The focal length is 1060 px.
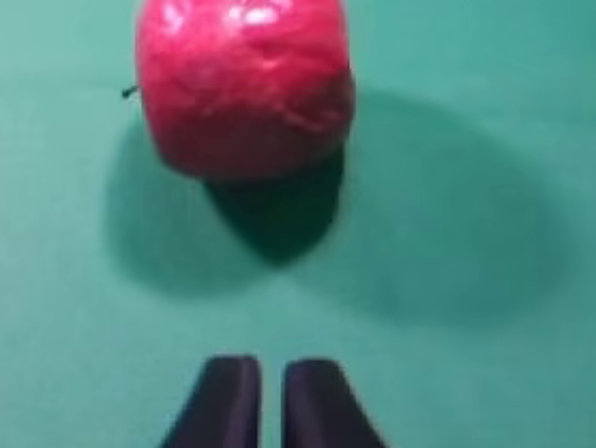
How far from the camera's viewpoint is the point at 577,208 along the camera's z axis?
1.206 feet

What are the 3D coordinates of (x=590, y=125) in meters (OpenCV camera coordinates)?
(0.105, -0.036, 0.383)

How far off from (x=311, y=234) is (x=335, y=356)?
0.147 feet

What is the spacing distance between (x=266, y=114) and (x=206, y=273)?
6.7cm

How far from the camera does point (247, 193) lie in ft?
1.230

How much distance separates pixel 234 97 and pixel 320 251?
72 millimetres

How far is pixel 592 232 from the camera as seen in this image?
1.191 ft

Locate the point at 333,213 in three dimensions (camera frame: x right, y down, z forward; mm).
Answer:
(12, -4, 370)

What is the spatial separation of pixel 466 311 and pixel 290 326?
0.058 metres

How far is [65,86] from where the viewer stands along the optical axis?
400mm

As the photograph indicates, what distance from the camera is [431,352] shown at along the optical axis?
1.131 feet

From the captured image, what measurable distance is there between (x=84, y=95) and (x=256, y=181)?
7.8 cm

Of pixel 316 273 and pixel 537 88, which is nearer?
pixel 316 273

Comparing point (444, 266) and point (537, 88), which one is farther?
point (537, 88)

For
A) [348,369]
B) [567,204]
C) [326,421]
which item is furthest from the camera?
[567,204]

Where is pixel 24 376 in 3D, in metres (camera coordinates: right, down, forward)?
(-0.088, 0.049, 0.345)

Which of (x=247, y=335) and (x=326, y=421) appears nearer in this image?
(x=326, y=421)

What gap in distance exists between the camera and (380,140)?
1.258 ft

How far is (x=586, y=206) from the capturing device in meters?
0.368

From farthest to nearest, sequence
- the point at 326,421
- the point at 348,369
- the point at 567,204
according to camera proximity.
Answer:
the point at 567,204 → the point at 348,369 → the point at 326,421

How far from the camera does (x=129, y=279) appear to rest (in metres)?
0.361

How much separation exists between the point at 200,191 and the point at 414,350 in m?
0.094

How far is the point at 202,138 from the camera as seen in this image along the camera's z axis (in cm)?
32.8
